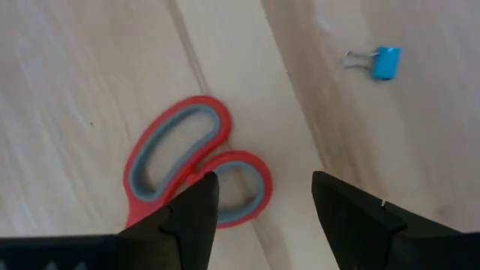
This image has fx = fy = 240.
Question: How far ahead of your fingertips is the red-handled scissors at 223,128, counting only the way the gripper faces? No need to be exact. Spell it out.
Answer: one inch

